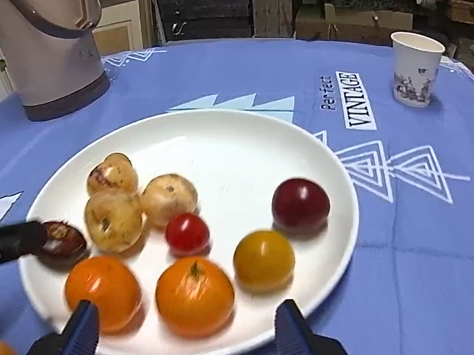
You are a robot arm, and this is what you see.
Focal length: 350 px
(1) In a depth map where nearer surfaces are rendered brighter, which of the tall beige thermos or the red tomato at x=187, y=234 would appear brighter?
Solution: The red tomato
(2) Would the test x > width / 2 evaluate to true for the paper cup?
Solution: Yes
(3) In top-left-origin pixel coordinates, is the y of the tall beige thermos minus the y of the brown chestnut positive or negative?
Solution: Negative
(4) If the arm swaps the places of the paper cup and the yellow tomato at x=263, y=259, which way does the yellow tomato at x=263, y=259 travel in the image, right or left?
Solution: Right
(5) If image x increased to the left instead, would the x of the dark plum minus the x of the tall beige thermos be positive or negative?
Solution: Negative
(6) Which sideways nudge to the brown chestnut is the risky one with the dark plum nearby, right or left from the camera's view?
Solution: Right
